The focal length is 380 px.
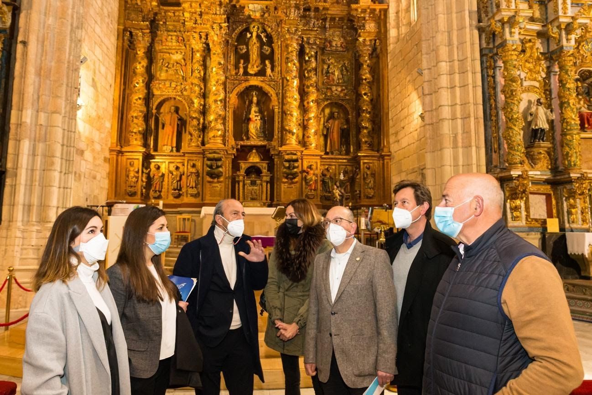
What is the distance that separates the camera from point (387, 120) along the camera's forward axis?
44.5 ft

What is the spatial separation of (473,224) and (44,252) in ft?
6.93

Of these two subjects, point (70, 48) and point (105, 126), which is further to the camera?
point (105, 126)

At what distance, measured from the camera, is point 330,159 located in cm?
1397

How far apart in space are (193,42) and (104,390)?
13.8m

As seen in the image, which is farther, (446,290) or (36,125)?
(36,125)

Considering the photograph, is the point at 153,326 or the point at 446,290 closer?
the point at 446,290

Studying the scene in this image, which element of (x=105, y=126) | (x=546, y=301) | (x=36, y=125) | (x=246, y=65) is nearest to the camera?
(x=546, y=301)

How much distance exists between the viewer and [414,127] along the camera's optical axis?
10617 millimetres

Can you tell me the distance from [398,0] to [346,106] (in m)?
4.01

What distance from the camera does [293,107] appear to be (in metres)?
13.6

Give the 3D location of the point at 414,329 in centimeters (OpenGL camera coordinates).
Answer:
(75, -83, -241)

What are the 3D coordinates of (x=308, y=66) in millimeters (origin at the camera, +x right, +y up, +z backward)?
(463, 4817, -14078)

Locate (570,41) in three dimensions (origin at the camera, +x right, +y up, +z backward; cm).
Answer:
(557, 317, -775)

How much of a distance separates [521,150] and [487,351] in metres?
6.82

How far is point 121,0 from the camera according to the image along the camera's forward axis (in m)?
13.4

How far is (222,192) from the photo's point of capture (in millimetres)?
13125

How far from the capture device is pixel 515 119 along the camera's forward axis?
23.8ft

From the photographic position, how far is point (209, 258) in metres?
2.97

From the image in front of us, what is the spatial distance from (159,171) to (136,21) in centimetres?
532

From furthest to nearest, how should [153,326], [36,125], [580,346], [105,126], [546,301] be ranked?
[105,126]
[36,125]
[580,346]
[153,326]
[546,301]

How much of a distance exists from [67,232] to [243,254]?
1.33m

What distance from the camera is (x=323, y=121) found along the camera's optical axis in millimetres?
14547
